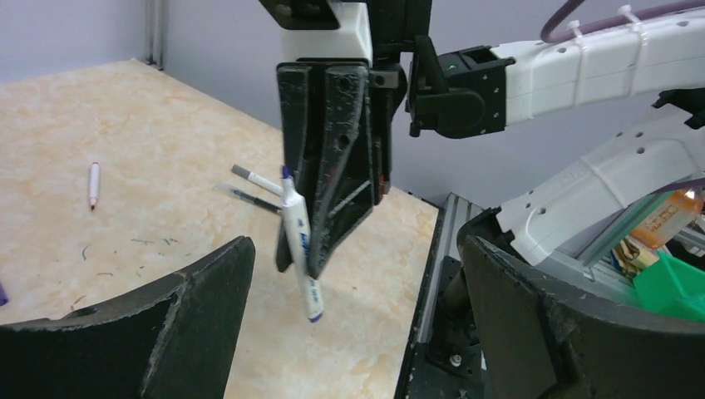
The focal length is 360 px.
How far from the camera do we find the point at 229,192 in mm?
531

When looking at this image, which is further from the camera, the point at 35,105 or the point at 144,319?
the point at 35,105

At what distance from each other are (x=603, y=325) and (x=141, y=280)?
42.0 centimetres

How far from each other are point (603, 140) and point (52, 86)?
36.89 inches

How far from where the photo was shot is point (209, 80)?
0.810m

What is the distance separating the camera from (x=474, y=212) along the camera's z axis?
737mm

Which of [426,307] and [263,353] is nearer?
[263,353]

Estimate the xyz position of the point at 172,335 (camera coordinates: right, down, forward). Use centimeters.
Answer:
(-4.4, 3.2, 8.4)

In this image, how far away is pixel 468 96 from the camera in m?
0.279

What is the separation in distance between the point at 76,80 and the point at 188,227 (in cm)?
40.0

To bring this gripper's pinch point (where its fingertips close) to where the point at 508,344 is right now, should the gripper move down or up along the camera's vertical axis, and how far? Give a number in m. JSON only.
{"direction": "down", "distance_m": 0.023}

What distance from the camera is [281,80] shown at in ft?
0.711

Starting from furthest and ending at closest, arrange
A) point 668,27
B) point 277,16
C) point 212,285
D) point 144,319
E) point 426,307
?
1. point 426,307
2. point 668,27
3. point 277,16
4. point 212,285
5. point 144,319

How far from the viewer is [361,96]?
20.7 centimetres

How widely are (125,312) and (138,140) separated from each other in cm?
56.9

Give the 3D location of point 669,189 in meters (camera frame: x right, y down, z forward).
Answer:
(0.307, -0.010, 0.350)

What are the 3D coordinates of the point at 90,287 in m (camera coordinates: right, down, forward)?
(-0.267, 0.087, 0.353)

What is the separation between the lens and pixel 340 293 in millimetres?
459

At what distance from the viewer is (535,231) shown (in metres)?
0.378

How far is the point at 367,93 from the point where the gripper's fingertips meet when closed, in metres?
0.104

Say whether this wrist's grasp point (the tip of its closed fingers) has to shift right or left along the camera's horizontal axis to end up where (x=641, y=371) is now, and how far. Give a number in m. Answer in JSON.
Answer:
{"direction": "right", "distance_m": 0.044}

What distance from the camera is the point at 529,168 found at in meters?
0.691

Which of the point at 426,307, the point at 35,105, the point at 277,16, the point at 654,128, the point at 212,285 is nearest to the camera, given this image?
the point at 212,285

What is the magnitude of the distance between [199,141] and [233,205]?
0.536 feet

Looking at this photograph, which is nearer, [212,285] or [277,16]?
[212,285]

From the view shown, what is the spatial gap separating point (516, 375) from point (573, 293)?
29mm

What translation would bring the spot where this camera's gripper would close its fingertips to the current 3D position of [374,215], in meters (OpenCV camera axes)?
(0.027, 0.008, 0.464)
